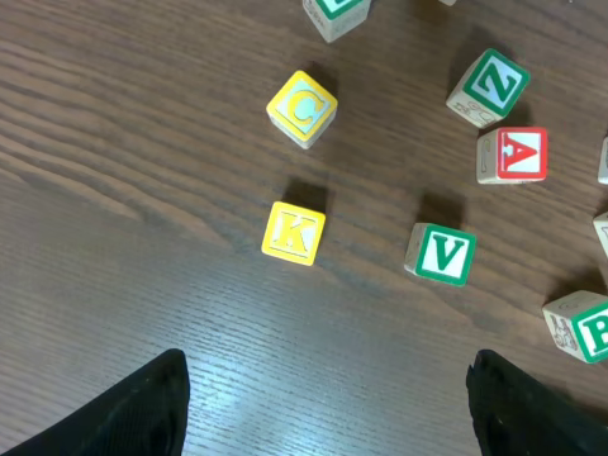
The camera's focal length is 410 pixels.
### Tell me the distance between the camera and the surface at (276, 262). I need it in m. Answer in a sentence.
The estimated depth of the surface at (276, 262) from the camera is 0.260m.

### Tell me the distance between the camera and the surface at (411, 109). I need it in m. Answer in a sentence.
Looking through the camera, the surface at (411, 109) is about 0.255m away.

### Quick one: depth of the surface at (357, 157) (m)? Tell me briefly.
The surface at (357, 157) appears at a camera distance of 0.257m.

### depth of the surface at (578, 212)
I need it in m. Answer in a sentence.
Along the camera's viewing axis, the surface at (578, 212) is 0.253m out.

### camera to the surface at (280, 385) distance pls
I need it in m. Answer in a sentence.
The distance between the lens and the surface at (280, 385) is 0.261m.

### At what distance from the camera does the surface at (493, 281) appear (m)? Answer in a sentence.
The estimated depth of the surface at (493, 281) from the camera is 0.256m.

### How much is the distance from the surface at (357, 157) to the surface at (578, 212) (m)? Answer in a sentence.
The vector from the surface at (357, 157) to the surface at (578, 212) has a length of 0.146m.

